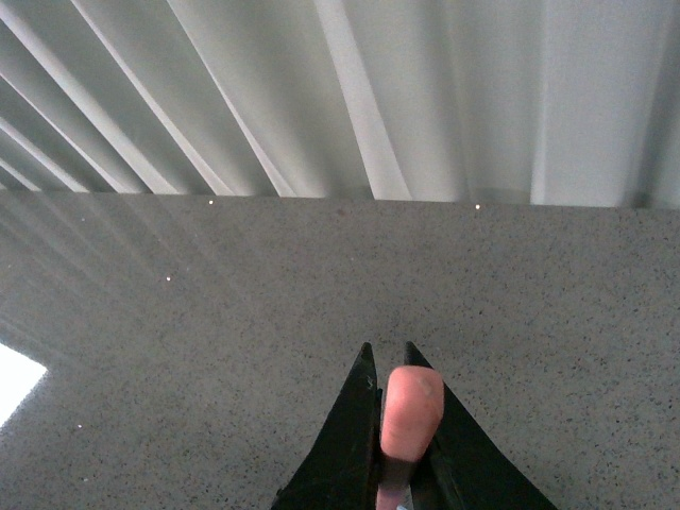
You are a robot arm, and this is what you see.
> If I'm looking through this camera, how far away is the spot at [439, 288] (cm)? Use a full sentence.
The z-distance from the camera to the spot at [439, 288] is 43.3 cm.
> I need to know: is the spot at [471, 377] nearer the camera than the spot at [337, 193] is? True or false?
true
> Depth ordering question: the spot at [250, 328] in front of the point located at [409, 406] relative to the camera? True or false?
false
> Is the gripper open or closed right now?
Mostly closed, around something
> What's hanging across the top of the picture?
It's a pale, pleated curtain.
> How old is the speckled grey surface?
I can't tell its age from a photo.
